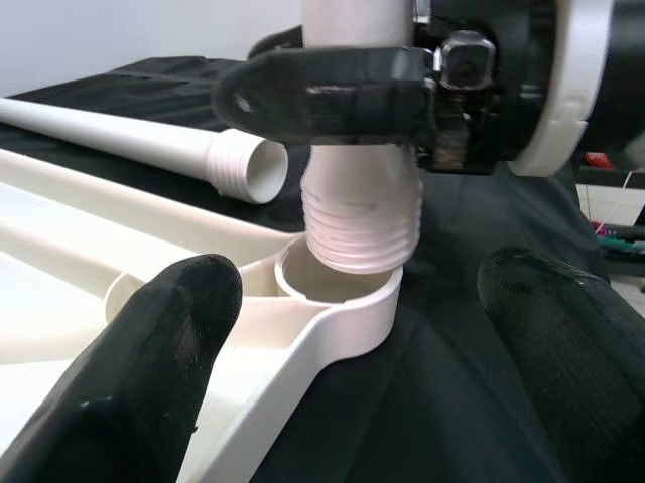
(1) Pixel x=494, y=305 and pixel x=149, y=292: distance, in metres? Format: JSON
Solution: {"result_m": 0.073}
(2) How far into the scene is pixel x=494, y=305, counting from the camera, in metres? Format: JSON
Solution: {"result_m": 0.092}
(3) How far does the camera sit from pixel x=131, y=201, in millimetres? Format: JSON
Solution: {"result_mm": 232}
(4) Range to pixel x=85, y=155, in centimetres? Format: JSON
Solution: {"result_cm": 35.6}
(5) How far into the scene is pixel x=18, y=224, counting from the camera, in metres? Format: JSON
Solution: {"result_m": 0.243}
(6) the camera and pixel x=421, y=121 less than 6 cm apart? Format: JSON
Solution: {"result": false}
